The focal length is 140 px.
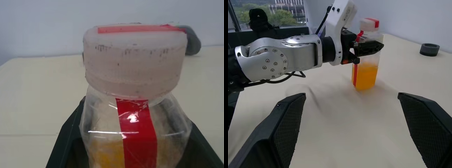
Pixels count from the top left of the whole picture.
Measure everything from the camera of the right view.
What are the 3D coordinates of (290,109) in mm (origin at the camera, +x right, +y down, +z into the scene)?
(-26, 14, 74)

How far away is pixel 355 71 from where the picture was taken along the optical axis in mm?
324

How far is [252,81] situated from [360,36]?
0.21 metres

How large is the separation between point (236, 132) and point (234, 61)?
0.15 meters

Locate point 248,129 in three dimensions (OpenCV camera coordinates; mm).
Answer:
(-179, 90, 272)

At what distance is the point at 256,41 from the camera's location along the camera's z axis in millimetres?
211

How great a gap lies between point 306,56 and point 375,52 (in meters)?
0.14

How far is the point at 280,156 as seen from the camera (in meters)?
0.06

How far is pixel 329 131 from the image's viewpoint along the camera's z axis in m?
0.26

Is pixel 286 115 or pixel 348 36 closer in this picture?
pixel 286 115

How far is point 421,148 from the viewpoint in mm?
75

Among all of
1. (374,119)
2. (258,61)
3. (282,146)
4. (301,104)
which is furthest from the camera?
(374,119)

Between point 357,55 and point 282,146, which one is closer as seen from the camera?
point 282,146

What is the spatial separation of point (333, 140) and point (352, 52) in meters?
0.17

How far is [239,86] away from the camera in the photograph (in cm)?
21.1

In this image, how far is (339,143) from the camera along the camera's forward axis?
0.771ft

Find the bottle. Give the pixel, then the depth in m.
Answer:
(366,74), 0.324 m

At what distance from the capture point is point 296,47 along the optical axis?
219 millimetres
